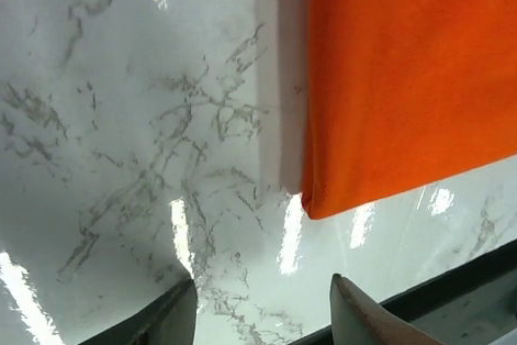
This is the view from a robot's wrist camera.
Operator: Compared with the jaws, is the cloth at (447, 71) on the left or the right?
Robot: right
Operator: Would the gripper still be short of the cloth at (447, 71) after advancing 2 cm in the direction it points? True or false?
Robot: true
